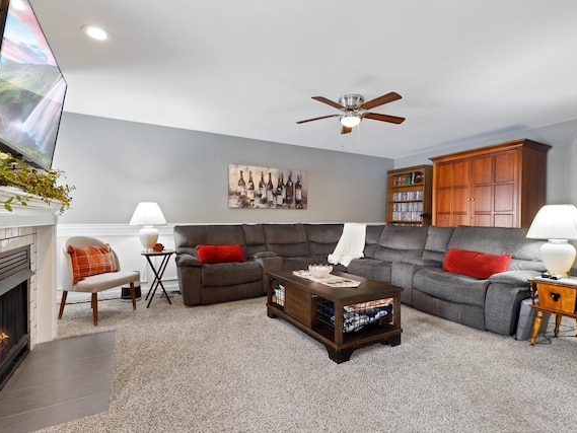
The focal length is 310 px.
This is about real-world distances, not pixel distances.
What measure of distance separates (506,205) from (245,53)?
3880 millimetres

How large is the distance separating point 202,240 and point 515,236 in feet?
12.0

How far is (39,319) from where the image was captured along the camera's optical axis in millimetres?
2351

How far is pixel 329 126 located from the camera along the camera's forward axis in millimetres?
4300

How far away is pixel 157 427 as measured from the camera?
147 centimetres

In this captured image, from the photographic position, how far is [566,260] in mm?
2481

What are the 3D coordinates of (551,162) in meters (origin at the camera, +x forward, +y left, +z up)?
(4.19, -3.55, 0.73)

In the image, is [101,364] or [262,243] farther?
[262,243]

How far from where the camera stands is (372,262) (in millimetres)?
4155

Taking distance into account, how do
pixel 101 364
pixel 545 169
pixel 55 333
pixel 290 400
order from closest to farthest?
1. pixel 290 400
2. pixel 101 364
3. pixel 55 333
4. pixel 545 169

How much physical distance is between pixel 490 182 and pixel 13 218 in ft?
16.8

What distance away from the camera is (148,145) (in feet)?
13.9

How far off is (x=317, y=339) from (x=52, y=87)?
251cm

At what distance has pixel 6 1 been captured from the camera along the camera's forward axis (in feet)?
4.36

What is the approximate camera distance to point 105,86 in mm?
3043

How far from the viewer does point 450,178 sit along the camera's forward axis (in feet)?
16.1

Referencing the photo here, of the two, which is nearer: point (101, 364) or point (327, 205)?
point (101, 364)

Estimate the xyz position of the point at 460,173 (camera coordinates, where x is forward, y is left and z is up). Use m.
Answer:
(4.76, -2.65, 0.65)

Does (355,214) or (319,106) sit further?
(355,214)

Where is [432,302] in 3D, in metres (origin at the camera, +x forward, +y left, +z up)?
(3.19, -1.48, -0.89)

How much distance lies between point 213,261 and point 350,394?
101 inches

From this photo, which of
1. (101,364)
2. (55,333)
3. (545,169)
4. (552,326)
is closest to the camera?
(101,364)

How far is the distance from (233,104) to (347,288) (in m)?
2.39
